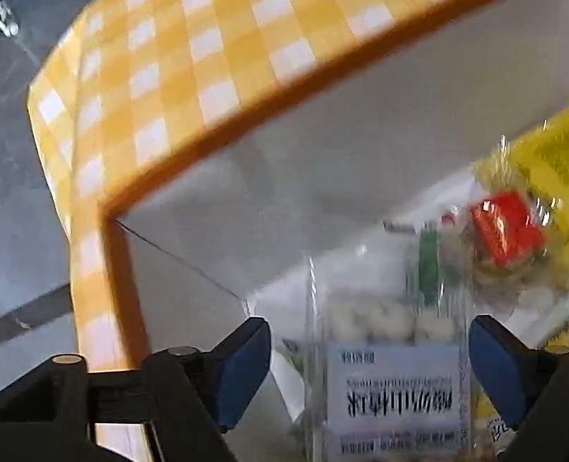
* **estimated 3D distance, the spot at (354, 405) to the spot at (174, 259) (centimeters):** 9.8
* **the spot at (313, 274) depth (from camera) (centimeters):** 25.9
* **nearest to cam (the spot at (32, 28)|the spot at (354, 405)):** spot at (354, 405)
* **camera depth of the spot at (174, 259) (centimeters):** 22.1
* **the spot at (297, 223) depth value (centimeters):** 23.4
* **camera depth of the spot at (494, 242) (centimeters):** 19.2
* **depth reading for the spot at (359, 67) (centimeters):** 16.9
